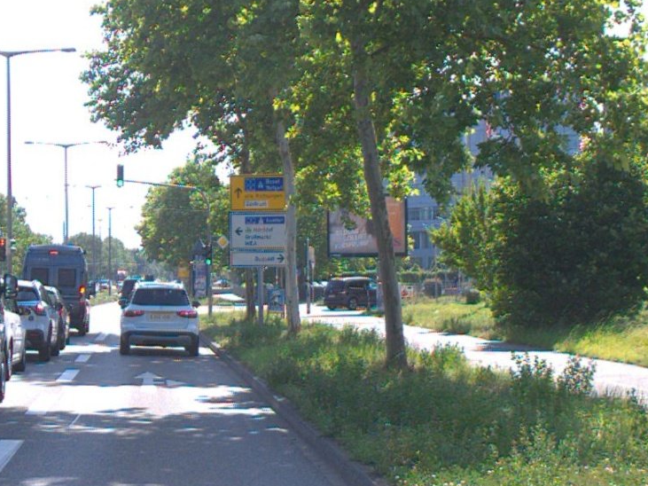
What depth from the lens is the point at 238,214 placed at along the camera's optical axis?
47.7 metres

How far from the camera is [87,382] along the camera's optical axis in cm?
2262

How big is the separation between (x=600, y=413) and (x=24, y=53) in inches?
1735

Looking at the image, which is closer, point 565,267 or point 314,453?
point 314,453

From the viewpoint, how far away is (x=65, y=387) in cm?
2107

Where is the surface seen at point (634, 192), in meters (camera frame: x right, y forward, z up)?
(7.96, 38.11, 1.23)

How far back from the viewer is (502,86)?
23130 millimetres

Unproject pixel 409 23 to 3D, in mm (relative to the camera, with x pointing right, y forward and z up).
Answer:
(1096, 18865, 2709)

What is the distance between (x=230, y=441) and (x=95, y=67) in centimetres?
3626

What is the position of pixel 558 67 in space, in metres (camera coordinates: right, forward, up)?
(3.23, 20.36, 2.31)

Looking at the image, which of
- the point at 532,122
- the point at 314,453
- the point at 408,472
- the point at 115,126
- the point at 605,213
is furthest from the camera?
the point at 115,126

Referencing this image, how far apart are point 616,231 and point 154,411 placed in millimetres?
21928

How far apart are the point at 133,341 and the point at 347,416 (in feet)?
61.4

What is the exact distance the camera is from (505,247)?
39.1m

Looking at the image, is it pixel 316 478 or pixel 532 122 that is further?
pixel 532 122

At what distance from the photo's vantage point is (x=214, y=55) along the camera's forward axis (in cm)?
3499

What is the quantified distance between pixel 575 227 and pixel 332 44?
17.4 metres

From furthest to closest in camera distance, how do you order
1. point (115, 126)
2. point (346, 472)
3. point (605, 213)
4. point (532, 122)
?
1. point (115, 126)
2. point (605, 213)
3. point (532, 122)
4. point (346, 472)

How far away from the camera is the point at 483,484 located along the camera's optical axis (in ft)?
32.7

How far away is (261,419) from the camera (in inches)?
669

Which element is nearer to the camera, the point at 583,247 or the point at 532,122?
the point at 532,122

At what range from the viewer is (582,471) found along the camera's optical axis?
1040 cm

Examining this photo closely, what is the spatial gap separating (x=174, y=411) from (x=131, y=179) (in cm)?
3909
